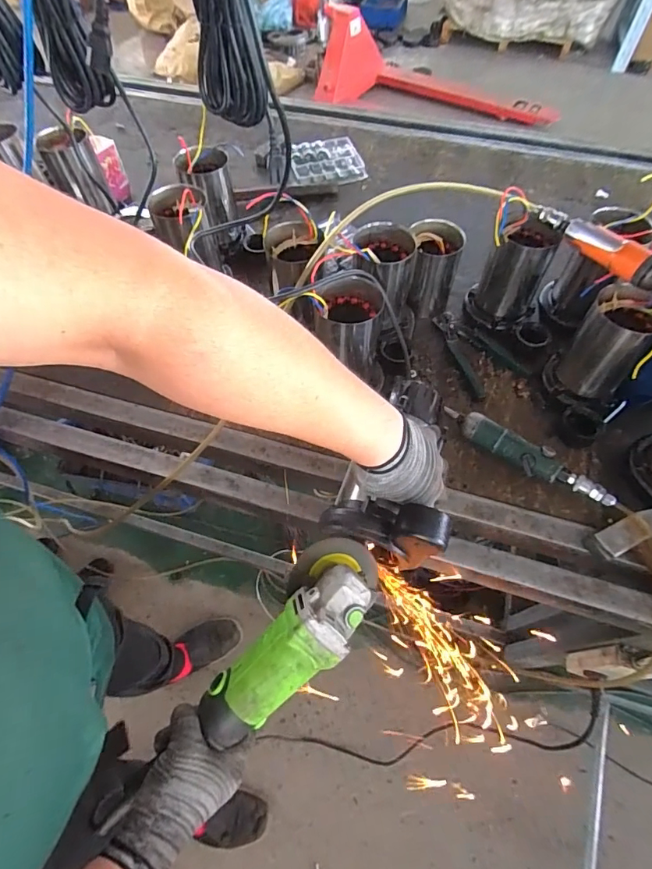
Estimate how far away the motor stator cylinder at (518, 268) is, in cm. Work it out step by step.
Edges: (541, 223), (484, 327)
Physical span: about 19.1 cm
Span in the image = sqrt((541 - 484)^2 + (327 - 223)^2) = 119 px
Focal length: about 440 px
Distance = focal length * physical span / span in the image = 440 * 19.1 / 119 = 70.6 cm
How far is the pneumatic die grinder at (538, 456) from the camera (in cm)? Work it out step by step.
Edges: (443, 408), (615, 507)
Physical span: about 27.8 cm
Span in the image = sqrt((615 - 443)^2 + (507 - 408)^2) = 198 px
Distance = focal length * physical span / span in the image = 440 * 27.8 / 198 = 61.8 cm
